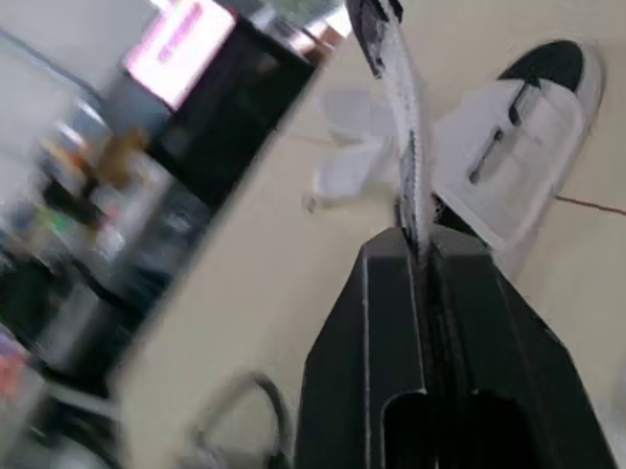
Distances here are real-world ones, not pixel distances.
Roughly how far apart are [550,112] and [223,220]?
1.891ft

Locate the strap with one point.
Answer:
(402, 133)

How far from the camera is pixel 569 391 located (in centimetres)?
6.2

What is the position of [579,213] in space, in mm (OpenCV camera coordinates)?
(148, -11, 295)

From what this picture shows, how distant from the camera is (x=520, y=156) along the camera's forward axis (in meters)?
0.30

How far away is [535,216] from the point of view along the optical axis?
0.31 metres

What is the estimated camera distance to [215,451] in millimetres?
476

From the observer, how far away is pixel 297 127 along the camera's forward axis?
0.78m

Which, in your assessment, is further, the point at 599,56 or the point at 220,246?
the point at 220,246

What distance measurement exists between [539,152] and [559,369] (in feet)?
0.89

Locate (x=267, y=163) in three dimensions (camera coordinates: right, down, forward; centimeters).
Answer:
(-6.2, -10.0, 80.2)

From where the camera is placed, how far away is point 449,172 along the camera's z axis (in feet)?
1.02

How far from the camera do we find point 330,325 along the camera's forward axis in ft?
0.24

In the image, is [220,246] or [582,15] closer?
[582,15]

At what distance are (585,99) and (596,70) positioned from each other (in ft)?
0.08

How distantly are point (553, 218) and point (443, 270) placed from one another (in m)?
0.26

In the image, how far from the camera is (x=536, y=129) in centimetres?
30.5
